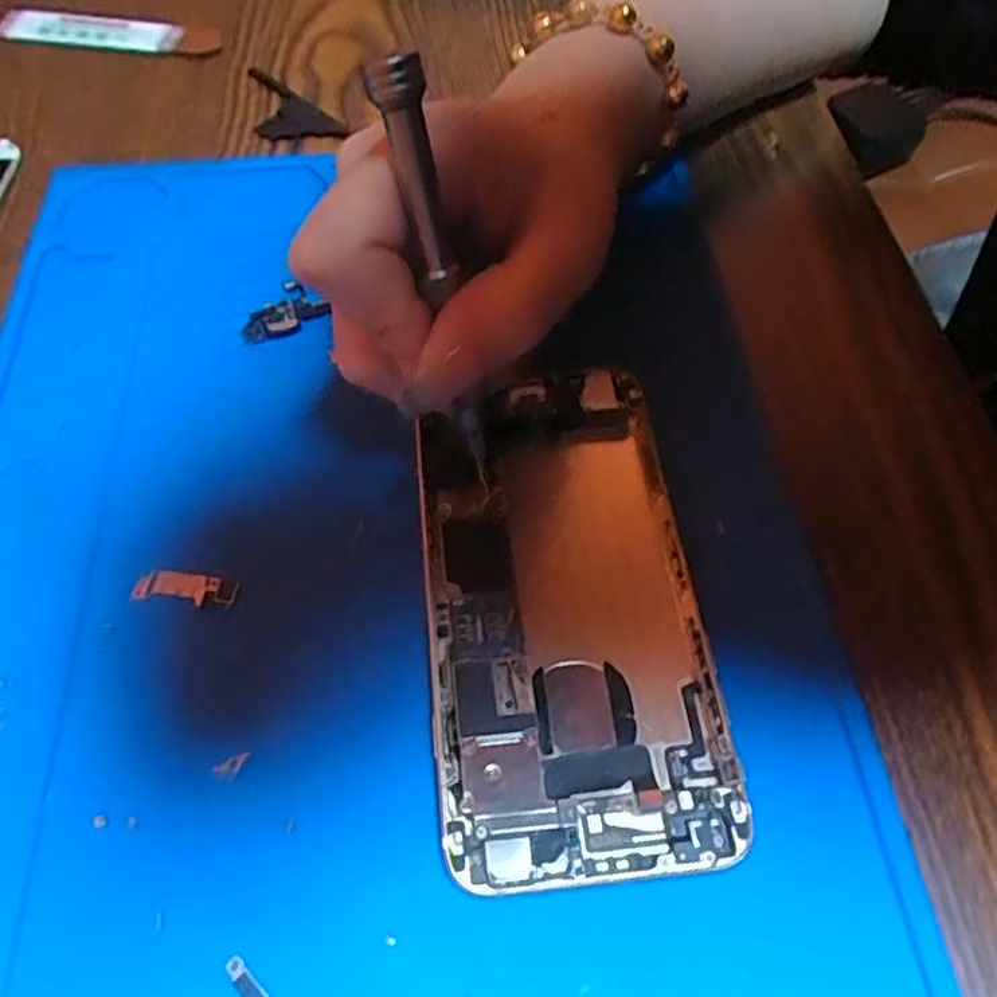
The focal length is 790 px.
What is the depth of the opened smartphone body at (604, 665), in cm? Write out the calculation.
Opposite edges: (548, 375), (611, 882)
Physical span across the line of sight ≈ 12.9 cm
Apparent span = √((611 - 548)² + (882 - 375)²) = 511 px
Distance = focal length × physical span / apparent span = 790 × 12.9 / 511 = 19.9 cm
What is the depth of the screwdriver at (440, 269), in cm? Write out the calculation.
Opposite edges: (408, 50), (485, 490)
Physical span across the line of sight ≈ 9.8 cm
Apparent span = √((485 - 408)² + (490 - 50)²) = 447 px
Distance = focal length × physical span / apparent span = 790 × 9.8 / 447 = 17.3 cm
